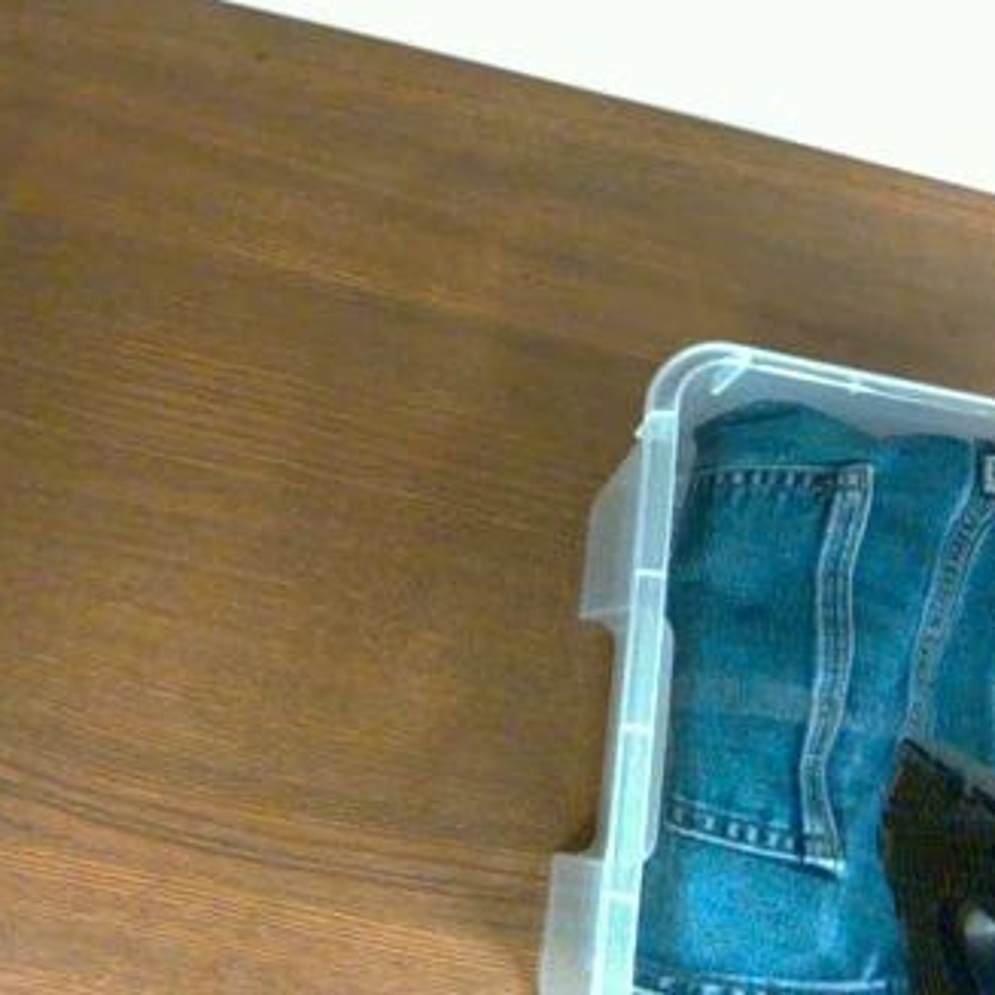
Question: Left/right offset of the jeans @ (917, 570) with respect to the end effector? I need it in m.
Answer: Probably 0.185 meters right.

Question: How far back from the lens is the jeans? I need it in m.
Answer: Approximately 0.359 meters.

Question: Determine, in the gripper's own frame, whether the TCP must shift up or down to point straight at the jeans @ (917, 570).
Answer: You'd move down.

